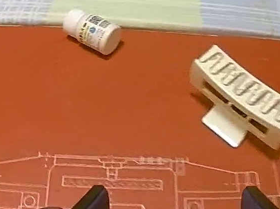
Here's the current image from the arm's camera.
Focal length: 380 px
Tell me how wide the small white pill bottle at [93, 32] is. Answer in inches. Probably around 1.1 inches.
How far away does the small white pill bottle at [93, 32] sit from the point where this was shot? Answer in inches. 11.8 inches, roughly.
